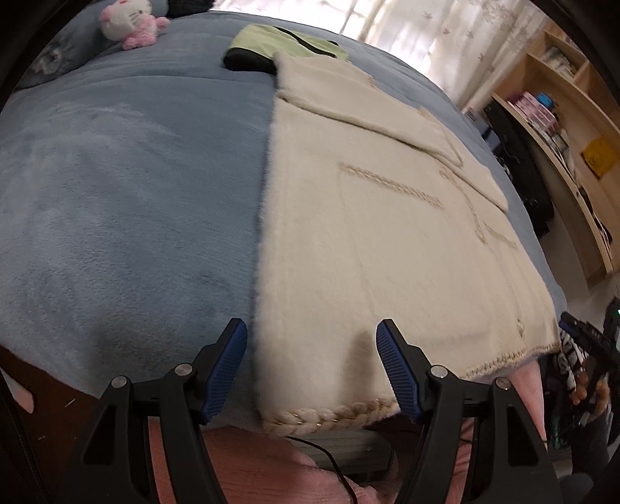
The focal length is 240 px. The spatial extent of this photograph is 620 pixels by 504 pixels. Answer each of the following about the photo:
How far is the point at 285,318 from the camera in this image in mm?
124

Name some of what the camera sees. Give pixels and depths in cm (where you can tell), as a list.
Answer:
- cardigan (387, 240): 18.6 cm
- folded green garment (286, 48)

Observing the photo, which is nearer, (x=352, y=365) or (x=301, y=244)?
(x=352, y=365)

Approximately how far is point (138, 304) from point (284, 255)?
0.093 m

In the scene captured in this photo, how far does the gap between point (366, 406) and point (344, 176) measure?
189 mm

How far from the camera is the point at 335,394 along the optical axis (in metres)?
0.110

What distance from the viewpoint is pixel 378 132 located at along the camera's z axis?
310mm

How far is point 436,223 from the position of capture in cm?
23.1

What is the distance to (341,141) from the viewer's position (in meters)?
0.249

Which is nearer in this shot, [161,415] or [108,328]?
[161,415]

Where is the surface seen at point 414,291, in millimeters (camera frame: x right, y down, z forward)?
(80, 22, 167)

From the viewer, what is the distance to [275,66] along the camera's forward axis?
0.306m

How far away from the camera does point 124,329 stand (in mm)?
100

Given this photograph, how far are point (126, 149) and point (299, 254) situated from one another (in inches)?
7.66

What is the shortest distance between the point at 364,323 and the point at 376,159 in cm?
20.2

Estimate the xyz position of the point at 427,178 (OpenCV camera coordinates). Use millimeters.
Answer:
(166, -116, 289)

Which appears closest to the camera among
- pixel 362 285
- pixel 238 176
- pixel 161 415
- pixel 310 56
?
pixel 161 415

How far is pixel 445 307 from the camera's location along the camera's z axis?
170 millimetres
